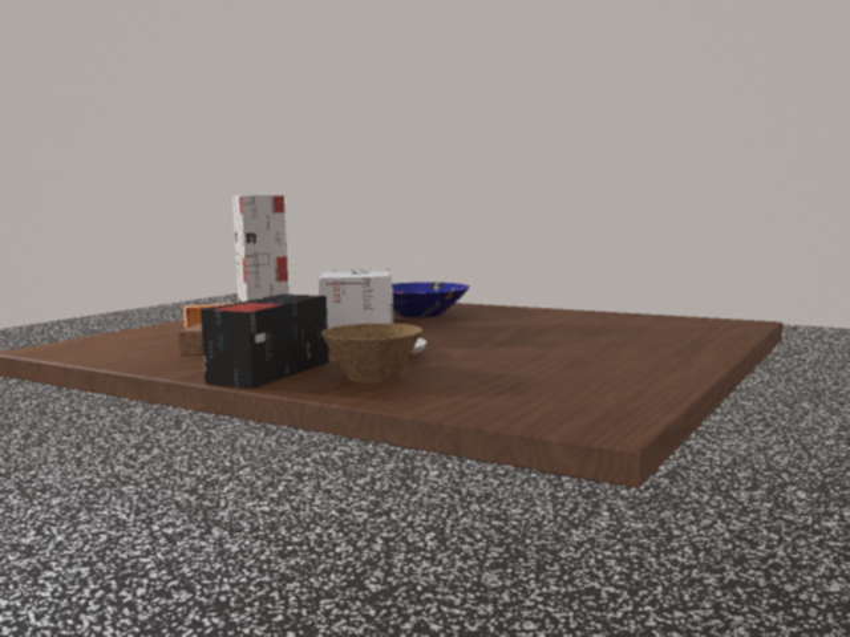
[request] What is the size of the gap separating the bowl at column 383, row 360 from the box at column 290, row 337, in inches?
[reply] 1.4 inches.
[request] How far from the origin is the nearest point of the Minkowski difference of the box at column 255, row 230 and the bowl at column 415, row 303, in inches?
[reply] 6.0 inches.
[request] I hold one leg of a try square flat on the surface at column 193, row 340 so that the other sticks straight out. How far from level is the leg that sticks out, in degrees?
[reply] 0 degrees.
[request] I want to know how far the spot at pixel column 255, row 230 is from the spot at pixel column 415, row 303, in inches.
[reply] 10.8 inches.
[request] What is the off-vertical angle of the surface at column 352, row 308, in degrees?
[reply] 0 degrees.
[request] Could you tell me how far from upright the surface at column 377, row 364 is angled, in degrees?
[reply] 29 degrees.
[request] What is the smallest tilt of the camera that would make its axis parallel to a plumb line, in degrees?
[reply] 81 degrees.
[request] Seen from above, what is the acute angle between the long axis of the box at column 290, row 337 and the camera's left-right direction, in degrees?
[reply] 64 degrees.
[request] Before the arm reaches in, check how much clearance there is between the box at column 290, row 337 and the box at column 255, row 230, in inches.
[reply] 7.9 inches.
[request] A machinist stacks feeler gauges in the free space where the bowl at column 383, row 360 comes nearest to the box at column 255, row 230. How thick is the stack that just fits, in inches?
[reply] 11.7 inches.
